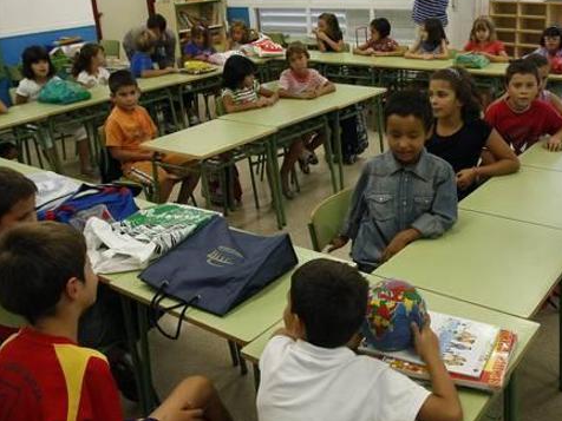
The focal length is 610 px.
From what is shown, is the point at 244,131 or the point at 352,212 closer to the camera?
the point at 352,212

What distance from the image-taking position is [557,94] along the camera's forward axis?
508 centimetres

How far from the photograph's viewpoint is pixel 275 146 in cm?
413

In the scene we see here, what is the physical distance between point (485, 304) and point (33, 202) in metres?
1.56

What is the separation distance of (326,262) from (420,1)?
590 cm

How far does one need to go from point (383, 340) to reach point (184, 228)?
1.01 meters

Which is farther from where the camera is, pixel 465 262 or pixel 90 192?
pixel 90 192

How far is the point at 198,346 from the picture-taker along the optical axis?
9.87 ft

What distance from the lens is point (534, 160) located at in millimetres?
2982

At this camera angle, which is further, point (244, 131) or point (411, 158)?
point (244, 131)

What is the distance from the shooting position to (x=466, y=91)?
8.97 feet

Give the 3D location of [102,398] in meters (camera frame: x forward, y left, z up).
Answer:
(1.42, 0.39, -0.42)

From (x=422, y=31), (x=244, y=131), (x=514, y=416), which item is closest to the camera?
(x=514, y=416)

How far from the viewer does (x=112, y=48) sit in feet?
25.5

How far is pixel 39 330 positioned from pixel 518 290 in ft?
4.34

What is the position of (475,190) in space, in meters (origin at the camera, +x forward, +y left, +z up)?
(2.72, -0.89, 0.09)

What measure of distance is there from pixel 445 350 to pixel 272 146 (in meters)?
2.76

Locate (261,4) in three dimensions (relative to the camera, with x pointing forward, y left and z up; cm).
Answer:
(939, 27, 311)

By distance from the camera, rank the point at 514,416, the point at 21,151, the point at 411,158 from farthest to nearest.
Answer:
the point at 21,151 > the point at 411,158 > the point at 514,416

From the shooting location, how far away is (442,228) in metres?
2.22

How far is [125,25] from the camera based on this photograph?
866cm

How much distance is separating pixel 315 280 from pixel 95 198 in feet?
5.11

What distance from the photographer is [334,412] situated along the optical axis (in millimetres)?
1247
